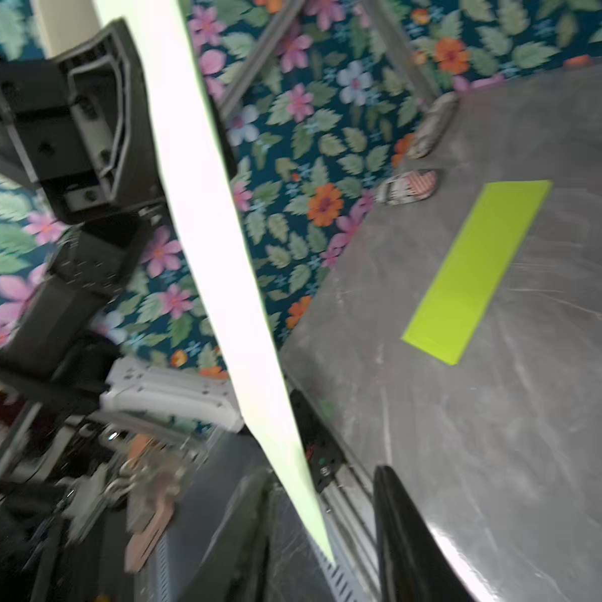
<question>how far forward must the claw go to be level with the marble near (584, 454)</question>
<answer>About 0.169 metres.</answer>
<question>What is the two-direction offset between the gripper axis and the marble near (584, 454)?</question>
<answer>Move the gripper 0.262 metres right and 0.191 metres down.</answer>
